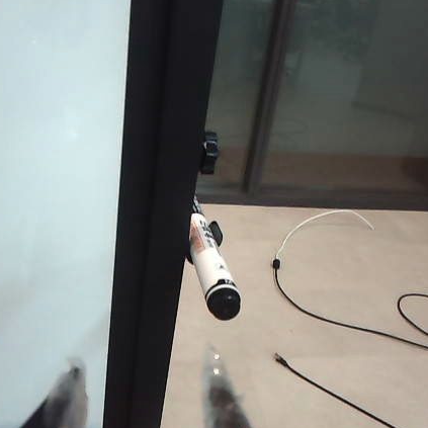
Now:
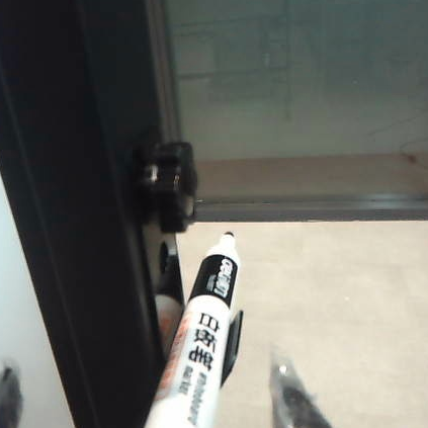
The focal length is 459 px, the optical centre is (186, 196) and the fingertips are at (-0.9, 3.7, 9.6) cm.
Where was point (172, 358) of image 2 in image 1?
[196, 237]
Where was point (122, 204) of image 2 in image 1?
[200, 159]
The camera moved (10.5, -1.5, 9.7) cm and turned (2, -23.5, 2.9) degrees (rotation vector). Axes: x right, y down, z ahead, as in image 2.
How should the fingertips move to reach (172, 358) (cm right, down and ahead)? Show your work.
Same point in image 1: (196, 237)
Lens distortion: small
Corrected for the turn = (196, 237) rotated by (-2, 23.5, -2.9) degrees = (401, 253)
Parallax in x = 401 − 172 = 229 px
Pixels from centre = 401 − 186 = 215 px
Depth = (focal length × move right − pixels from centre × move ahead) ÷ parallax = (459 × 10.5 − 215 × 9.7) ÷ 229 = (4819.5 − 2085.5) ÷ 229 = 2734 ÷ 229 = 11.9 cm
Right of the camera = (x − centre x) × depth ÷ focal length = (172 − 186) × 11.9 ÷ 459 = -0.4 cm
Down from the camera = (y − centre y) × depth ÷ focal length = (358 − 196) × 11.9 ÷ 459 = 4.2 cm
Offset = (right, down, depth) − fingertips = (-0.4, 4.2, 11.9) − (-0.9, 3.7, 9.6) = (0.5, 0.5, 2.3) cm
Between the fingers? no
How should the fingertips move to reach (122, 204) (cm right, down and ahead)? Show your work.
Same point in image 1: (200, 159)
Lens distortion: small
Corrected for the turn = (200, 159) rotated by (-2, 23.5, -2.9) degrees = (400, 166)
Parallax in x = 400 − 122 = 278 px
Pixels from centre = 400 − 186 = 214 px
Depth = (focal length × move right − pixels from centre × move ahead) ÷ parallax = (459 × 10.5 − 214 × 9.7) ÷ 278 = (4819.5 − 2075.8) ÷ 278 = 2743.7 ÷ 278 = 9.9 cm
Right of the camera = (x − centre x) × depth ÷ focal length = (122 − 186) × 9.9 ÷ 459 = -1.4 cm
Down from the camera = (y − centre y) × depth ÷ focal length = (204 − 196) × 9.9 ÷ 459 = 0.2 cm
Offset = (right, down, depth) − fingertips = (-1.4, 0.2, 9.9) − (-0.9, 3.7, 9.6) = (-0.5, -3.5, 0.3) cm
Between the fingers? no
